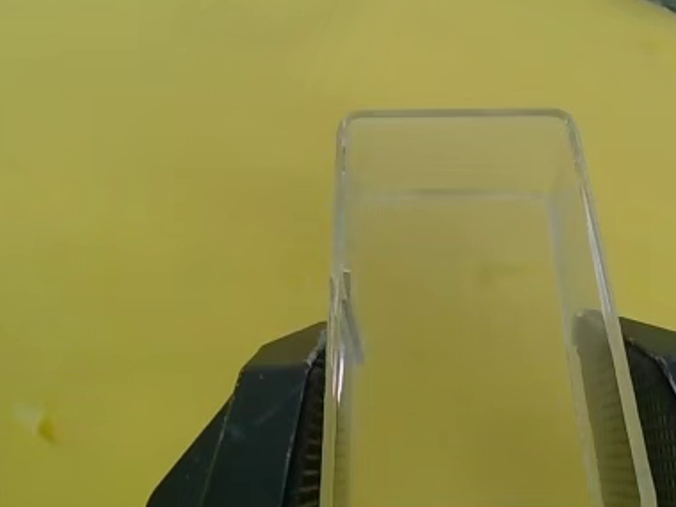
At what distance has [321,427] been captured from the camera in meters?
0.075

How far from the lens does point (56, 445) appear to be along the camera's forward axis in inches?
5.48

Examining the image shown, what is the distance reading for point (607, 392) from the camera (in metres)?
0.080

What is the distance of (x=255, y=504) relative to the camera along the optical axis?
0.061 m

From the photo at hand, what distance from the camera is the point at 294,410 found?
70 millimetres

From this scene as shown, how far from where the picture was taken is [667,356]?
7.3 centimetres

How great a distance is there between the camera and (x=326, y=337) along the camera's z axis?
0.277 feet

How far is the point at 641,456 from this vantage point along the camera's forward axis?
0.231 ft

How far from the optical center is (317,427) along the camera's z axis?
74 millimetres
